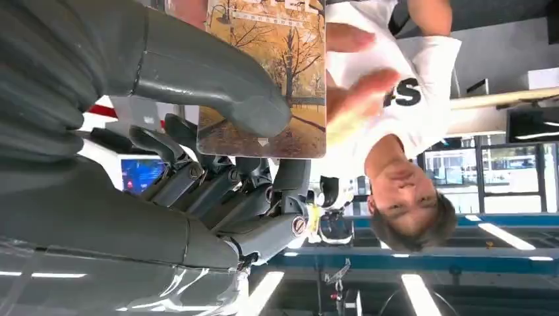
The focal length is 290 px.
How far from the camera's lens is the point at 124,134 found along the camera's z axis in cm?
129.8
